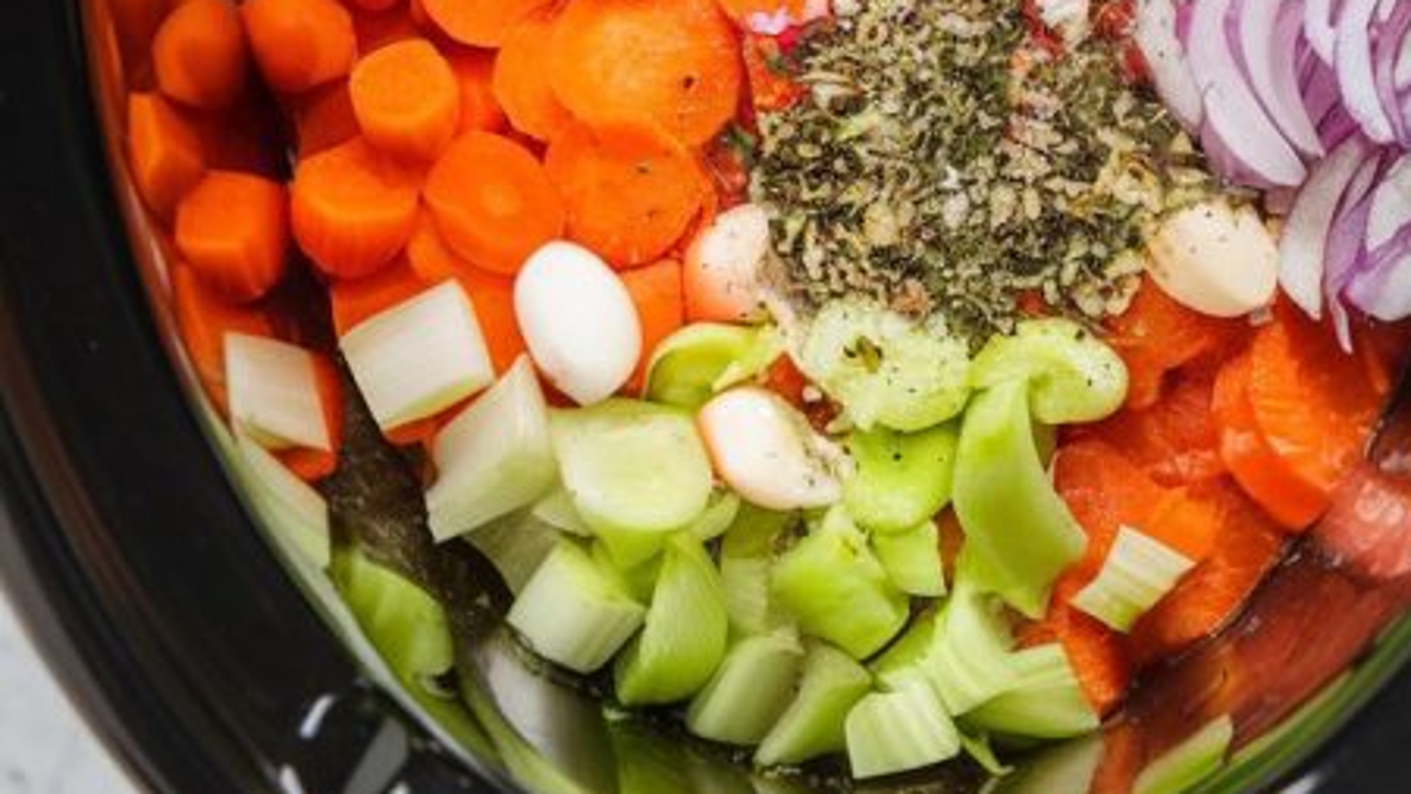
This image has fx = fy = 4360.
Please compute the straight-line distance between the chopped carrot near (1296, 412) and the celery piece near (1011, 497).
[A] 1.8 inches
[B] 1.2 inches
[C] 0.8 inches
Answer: A
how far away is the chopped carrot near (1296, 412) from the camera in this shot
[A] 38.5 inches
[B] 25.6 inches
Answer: B
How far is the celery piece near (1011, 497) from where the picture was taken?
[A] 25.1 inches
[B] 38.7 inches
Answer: A
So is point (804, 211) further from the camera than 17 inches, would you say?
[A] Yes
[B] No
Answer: A
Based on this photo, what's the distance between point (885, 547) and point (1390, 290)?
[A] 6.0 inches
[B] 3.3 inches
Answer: B
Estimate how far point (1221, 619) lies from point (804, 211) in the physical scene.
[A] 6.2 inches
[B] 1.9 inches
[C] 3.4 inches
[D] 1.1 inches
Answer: C
